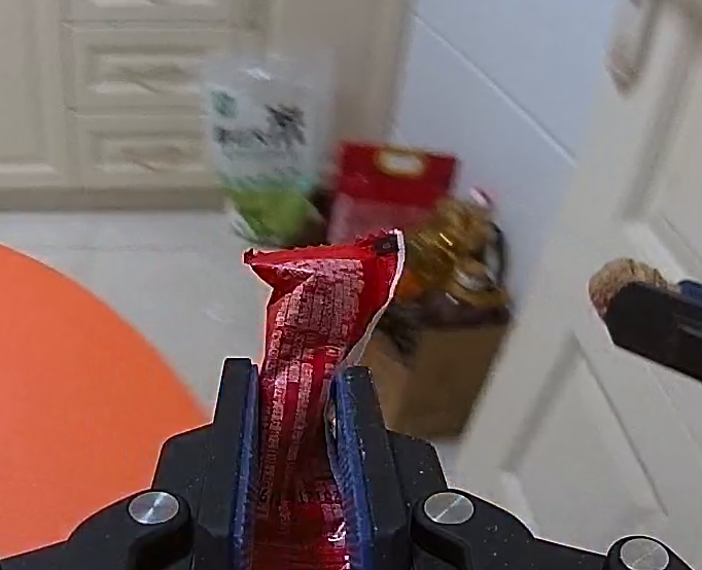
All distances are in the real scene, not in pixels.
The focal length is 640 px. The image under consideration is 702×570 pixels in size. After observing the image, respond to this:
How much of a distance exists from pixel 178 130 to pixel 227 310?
49.0 cm

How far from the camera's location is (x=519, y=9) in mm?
1001

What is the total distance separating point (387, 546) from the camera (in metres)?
0.08

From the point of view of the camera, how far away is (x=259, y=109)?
1.45 meters

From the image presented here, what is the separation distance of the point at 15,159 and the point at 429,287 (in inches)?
42.94

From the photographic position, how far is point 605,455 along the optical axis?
0.63 metres

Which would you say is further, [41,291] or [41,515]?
[41,291]

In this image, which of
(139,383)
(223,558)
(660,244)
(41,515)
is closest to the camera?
(223,558)

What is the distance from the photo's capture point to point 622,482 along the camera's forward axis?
1.951 ft

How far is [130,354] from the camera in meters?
0.32

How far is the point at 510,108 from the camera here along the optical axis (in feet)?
3.50

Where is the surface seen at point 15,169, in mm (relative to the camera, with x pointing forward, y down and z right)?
(1493, -286, -853)

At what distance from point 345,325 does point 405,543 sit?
2.21 inches

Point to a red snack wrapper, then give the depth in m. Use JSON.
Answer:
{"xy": [317, 357], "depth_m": 0.126}

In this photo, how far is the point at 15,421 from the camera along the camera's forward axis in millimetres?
272

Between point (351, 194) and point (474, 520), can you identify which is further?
point (351, 194)

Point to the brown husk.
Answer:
(612, 283)

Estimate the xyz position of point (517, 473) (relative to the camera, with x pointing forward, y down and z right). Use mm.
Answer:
(817, 249, 220)

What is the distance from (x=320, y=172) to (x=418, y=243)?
0.49 metres
